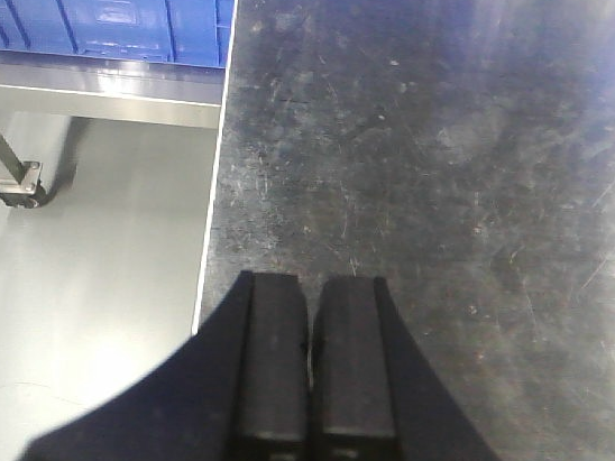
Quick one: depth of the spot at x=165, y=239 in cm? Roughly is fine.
115
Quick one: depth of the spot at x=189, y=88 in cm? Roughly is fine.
79
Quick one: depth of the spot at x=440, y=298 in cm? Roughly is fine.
26
